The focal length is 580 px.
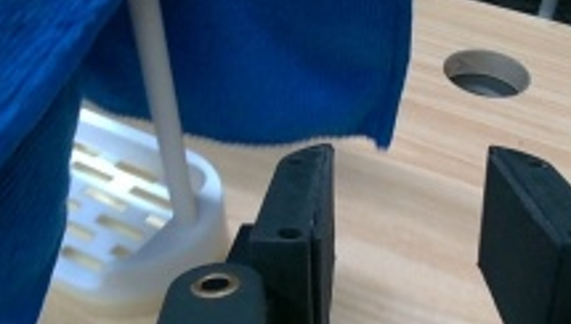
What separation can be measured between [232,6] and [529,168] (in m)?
0.100

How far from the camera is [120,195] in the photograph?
23.9 cm

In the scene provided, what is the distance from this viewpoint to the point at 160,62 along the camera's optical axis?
16.5 centimetres

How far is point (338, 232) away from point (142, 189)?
0.081m

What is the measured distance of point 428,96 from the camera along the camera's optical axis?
12.08 inches

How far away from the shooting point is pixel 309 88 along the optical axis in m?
0.176

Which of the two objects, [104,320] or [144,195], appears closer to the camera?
[104,320]

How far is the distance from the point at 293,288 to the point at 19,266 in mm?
88

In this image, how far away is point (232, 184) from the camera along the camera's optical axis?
0.856 feet

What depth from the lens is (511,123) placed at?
0.946ft

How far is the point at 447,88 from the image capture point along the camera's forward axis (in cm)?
31.2

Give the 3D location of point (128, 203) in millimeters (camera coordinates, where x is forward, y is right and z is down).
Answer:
(236, -60, 16)

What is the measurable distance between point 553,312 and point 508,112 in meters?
0.240

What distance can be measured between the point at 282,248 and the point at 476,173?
0.206 metres

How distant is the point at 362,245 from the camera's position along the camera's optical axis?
231 millimetres

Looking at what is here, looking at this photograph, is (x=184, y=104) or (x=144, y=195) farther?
(x=144, y=195)

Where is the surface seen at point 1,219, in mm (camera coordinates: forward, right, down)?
(131, -60, 12)

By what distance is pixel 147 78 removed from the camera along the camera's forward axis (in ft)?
0.552

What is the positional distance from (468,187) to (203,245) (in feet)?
0.399

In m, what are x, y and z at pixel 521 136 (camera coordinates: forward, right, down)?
(0.280, 0.120, -0.013)
